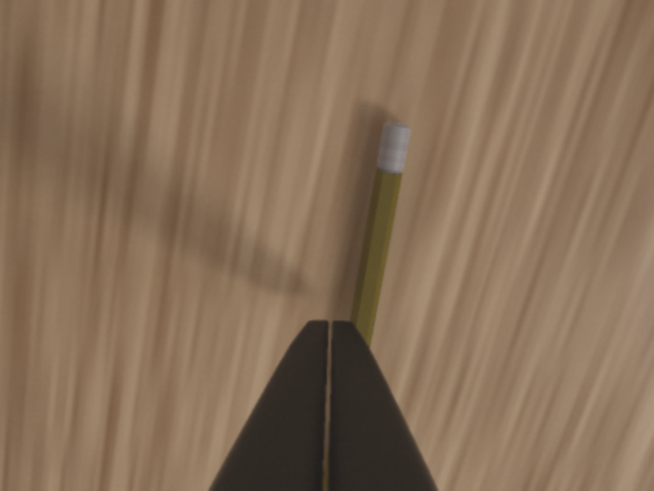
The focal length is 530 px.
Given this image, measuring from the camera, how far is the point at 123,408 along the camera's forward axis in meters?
0.172

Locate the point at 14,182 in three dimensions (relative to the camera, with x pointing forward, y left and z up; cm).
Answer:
(15.4, 9.2, 1.9)

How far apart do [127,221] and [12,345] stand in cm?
5.8

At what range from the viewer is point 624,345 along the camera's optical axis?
0.161 metres

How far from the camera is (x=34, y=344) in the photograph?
0.167m

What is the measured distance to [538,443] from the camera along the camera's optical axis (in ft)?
0.560

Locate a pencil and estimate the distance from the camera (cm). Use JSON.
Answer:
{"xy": [378, 233], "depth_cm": 14.7}

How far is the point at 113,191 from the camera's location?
153 mm

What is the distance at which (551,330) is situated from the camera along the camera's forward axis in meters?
0.161

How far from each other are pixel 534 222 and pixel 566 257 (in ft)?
0.047

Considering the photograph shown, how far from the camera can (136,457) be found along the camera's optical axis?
17.7 cm

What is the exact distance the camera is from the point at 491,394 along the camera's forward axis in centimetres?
16.7

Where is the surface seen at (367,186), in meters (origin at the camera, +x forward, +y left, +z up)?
(0.151, -0.012, 0.017)

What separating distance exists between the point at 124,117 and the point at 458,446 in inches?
5.70

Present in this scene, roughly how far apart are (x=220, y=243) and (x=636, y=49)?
0.126 meters
